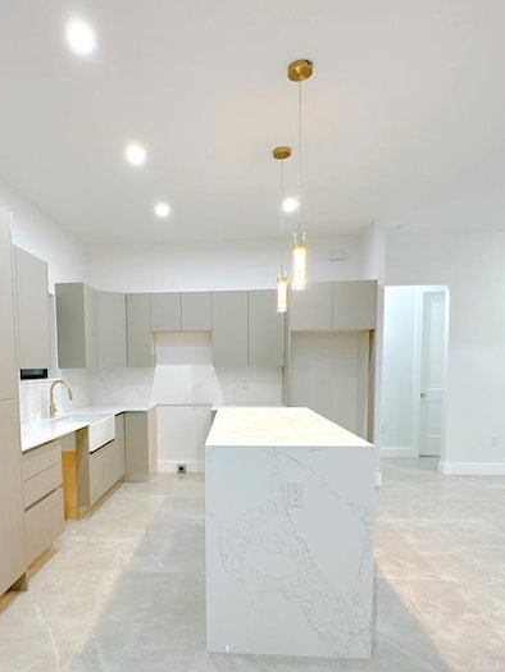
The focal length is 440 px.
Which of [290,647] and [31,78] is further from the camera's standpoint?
[31,78]

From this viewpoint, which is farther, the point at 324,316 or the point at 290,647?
the point at 324,316

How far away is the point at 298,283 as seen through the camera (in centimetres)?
248

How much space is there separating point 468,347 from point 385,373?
1344mm

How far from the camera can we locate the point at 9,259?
8.11 feet

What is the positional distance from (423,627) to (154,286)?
4.63m

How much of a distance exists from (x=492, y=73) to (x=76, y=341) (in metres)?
3.83

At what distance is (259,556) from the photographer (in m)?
1.95

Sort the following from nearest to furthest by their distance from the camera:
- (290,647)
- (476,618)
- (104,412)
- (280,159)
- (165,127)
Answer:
(290,647) → (476,618) → (165,127) → (280,159) → (104,412)

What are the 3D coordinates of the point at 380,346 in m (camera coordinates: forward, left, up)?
(5.26, -1.39, -0.17)

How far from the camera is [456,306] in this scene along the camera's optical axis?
5892 mm

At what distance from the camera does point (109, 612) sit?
2206 millimetres

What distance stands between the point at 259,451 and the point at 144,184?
110 inches

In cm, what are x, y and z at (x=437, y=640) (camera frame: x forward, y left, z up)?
(215, -92, -154)

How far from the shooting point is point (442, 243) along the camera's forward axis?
5.94m

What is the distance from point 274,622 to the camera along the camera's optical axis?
1.94 meters

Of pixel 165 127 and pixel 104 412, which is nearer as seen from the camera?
pixel 165 127

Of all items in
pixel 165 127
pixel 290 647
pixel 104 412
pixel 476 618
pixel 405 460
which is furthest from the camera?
pixel 405 460

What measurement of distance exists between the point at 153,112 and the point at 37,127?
2.50 ft

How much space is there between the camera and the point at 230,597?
6.35ft

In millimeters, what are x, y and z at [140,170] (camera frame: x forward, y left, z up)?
(3622, 909, 1265)

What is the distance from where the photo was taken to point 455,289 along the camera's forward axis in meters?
5.91

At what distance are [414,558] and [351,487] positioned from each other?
5.40 feet
